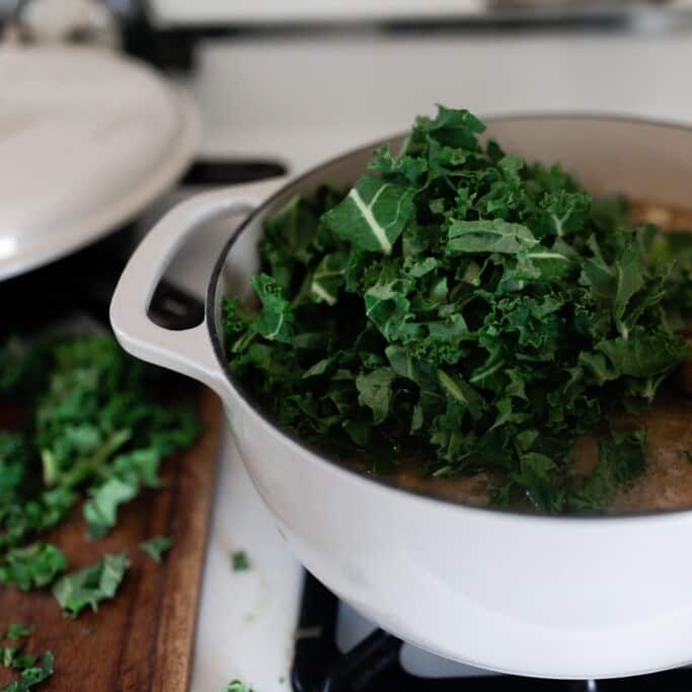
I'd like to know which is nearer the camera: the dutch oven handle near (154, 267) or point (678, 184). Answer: dutch oven handle near (154, 267)
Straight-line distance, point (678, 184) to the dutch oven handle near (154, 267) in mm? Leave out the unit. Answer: 258
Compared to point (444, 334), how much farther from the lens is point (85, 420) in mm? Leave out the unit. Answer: 117
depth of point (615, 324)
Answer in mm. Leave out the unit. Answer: 495
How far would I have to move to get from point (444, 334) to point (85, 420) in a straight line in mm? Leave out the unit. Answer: 202
